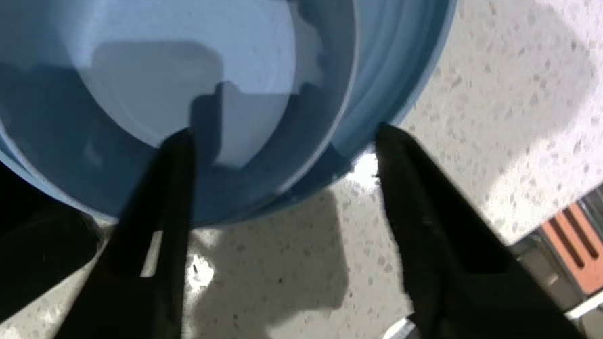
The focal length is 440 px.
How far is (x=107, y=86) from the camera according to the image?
0.159 metres

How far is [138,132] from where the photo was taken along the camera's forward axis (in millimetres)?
162

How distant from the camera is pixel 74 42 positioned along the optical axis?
152 mm

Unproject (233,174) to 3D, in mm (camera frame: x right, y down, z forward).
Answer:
(-25, 2, 159)

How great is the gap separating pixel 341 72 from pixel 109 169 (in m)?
0.083

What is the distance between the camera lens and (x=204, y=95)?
0.163 m

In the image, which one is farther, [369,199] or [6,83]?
[369,199]

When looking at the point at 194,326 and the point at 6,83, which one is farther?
the point at 194,326

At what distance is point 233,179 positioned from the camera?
0.155 meters

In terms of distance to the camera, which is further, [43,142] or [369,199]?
[369,199]

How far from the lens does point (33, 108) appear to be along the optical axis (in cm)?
13.1

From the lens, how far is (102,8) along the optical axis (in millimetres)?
155

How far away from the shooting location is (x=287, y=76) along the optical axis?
0.539 ft

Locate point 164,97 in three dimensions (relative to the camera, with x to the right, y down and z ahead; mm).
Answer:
(-52, -27, 162)

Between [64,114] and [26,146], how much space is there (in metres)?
0.024

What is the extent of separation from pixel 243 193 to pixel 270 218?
0.039m

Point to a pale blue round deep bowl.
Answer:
(168, 36)

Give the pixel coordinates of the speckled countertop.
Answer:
(527, 50)

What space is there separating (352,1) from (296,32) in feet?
0.143
